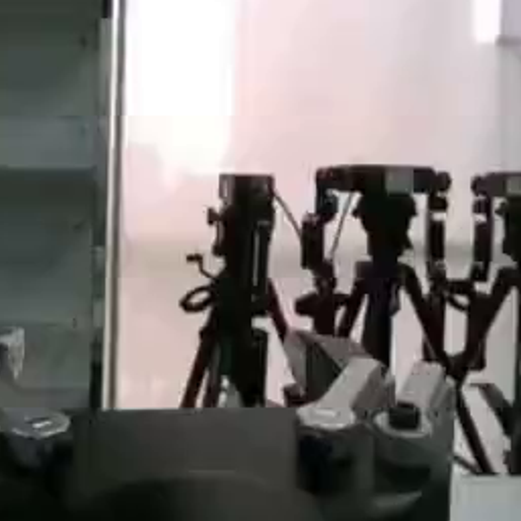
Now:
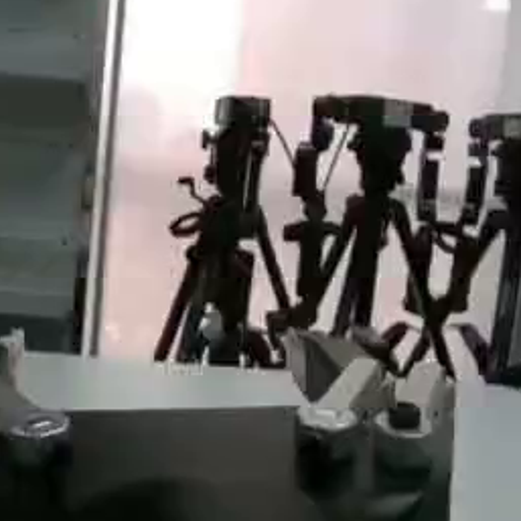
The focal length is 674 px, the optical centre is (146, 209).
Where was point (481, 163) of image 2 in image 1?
[487, 220]
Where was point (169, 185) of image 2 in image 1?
[178, 263]
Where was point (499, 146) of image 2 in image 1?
[503, 205]
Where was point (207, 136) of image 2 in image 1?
[213, 214]
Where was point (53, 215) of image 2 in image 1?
[63, 300]
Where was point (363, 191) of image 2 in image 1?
[371, 257]
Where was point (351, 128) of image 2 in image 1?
[355, 196]
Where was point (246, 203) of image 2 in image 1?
[256, 282]
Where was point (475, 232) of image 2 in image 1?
[486, 289]
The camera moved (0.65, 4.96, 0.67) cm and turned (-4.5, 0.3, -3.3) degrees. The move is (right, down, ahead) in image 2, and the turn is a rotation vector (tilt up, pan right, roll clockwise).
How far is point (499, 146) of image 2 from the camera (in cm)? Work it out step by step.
In image 1: (503, 205)
Lens distortion: small
Without the rotation = (503, 205) rotated by (4.5, -0.3, 3.3) degrees = (500, 173)
Parallax in y = 173 - 146 = 27 px
Pixels from centre = 173 - 209 = -36 px
Depth = (focal length × move down - pixels from centre × move ahead) / parallax = (674 × 4.96 - (-36) × 0.67) / 27 = (3343.04 - (-24.12)) / 27 = 3367.16 / 27 = 124.7 cm
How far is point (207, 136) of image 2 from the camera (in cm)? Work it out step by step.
In image 1: (213, 214)
Lens distortion: small
Without the rotation = (213, 214) rotated by (4.5, -0.3, 3.3) degrees = (211, 165)
Parallax in y = 165 - 136 = 29 px
Pixels from centre = 165 - 209 = -44 px
Depth = (focal length × move down - pixels from centre × move ahead) / parallax = (674 × 4.96 - (-44) × 0.67) / 29 = (3343.04 - (-29.48)) / 29 = 3372.52 / 29 = 116.3 cm
